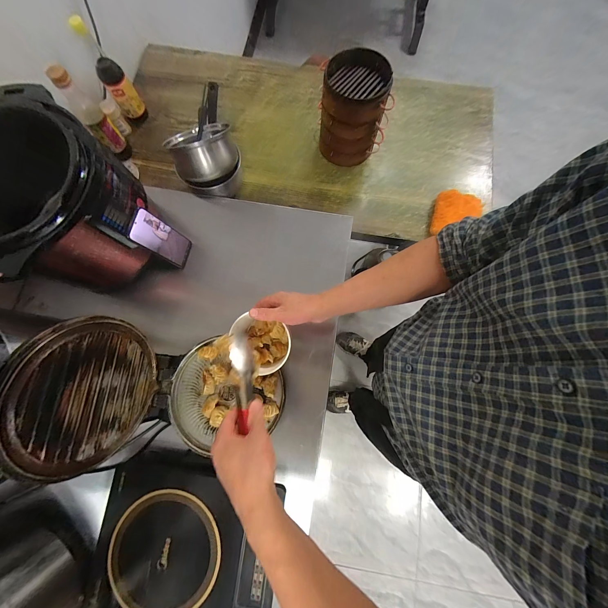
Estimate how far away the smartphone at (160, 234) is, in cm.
60.8
